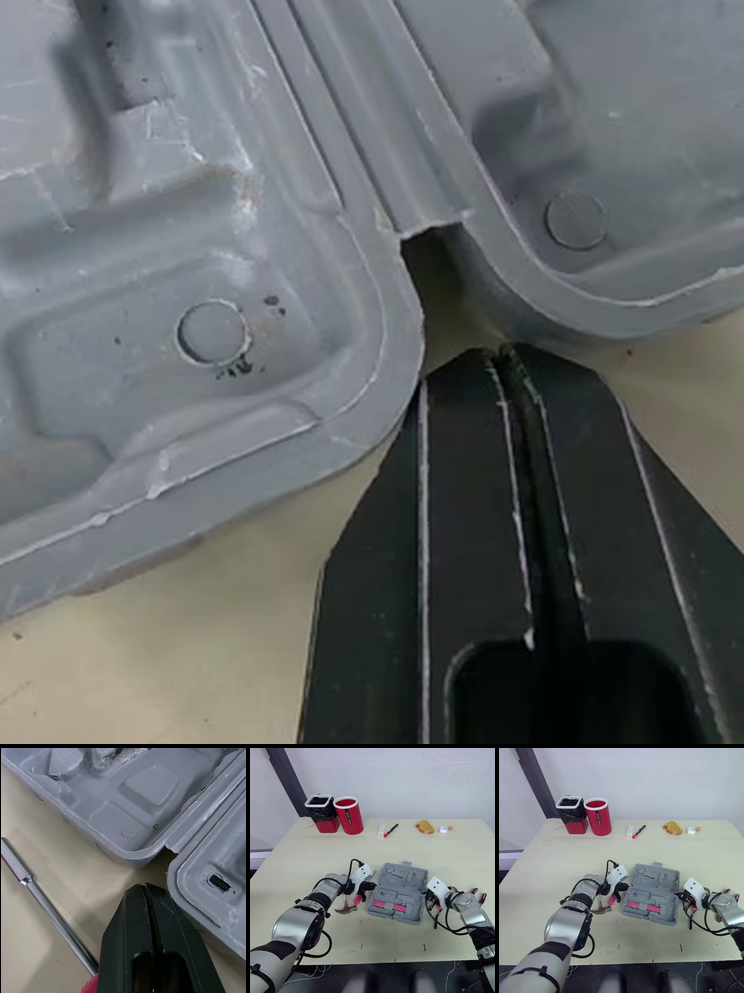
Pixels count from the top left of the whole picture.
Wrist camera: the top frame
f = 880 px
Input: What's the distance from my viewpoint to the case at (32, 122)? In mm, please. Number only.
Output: 92
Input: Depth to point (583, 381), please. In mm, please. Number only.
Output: 78
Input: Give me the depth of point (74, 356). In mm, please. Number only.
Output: 99
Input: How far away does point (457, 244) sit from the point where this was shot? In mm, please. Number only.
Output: 90
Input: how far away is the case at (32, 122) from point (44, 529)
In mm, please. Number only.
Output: 43
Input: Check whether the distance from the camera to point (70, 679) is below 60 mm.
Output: No
